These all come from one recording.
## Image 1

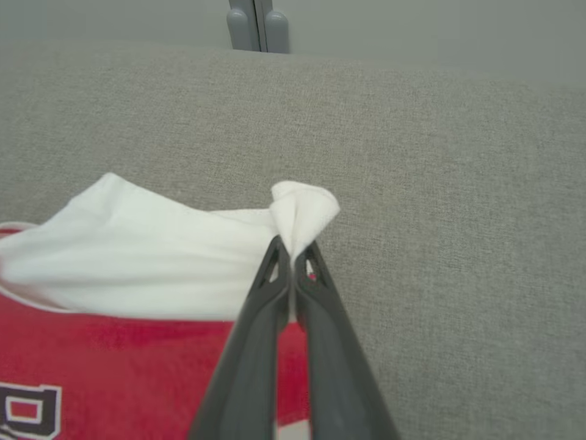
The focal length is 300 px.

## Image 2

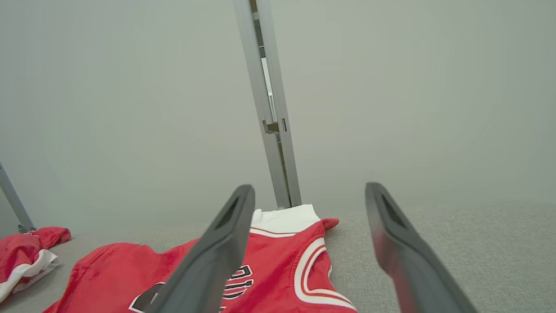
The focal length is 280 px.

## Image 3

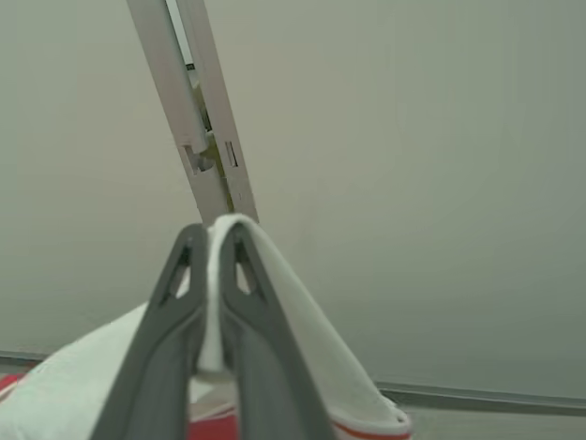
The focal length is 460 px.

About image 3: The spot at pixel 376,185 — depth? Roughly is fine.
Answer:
Roughly 545 millimetres.
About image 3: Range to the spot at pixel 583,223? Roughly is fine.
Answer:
Roughly 534 millimetres.
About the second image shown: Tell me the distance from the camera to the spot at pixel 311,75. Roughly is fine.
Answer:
About 695 millimetres.
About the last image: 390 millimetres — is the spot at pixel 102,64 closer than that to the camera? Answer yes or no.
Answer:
No
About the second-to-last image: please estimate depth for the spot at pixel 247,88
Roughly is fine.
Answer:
Roughly 741 millimetres.
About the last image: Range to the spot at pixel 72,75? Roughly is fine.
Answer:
It's roughly 515 millimetres from the lens.
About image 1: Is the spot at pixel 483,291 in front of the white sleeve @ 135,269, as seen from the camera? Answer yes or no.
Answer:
No
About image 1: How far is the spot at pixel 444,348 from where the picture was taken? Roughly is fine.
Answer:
Roughly 164 millimetres from the viewpoint.
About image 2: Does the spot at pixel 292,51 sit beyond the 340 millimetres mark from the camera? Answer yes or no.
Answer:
Yes
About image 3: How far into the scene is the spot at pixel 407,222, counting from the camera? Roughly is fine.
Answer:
Somewhere near 566 millimetres.
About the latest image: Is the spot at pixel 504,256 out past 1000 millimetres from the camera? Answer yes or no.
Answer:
No
